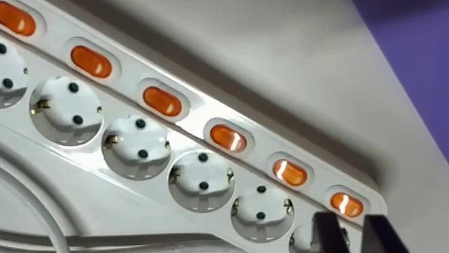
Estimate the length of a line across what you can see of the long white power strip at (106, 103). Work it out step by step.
Actual span ≈ 7.3 cm
Opposite edges: (73, 164), (134, 52)
Span in the image = √((134 − 73)² + (164 − 52)²) = 128 px
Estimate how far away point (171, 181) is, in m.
0.295
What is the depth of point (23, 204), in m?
0.331
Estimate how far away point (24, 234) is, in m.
0.340
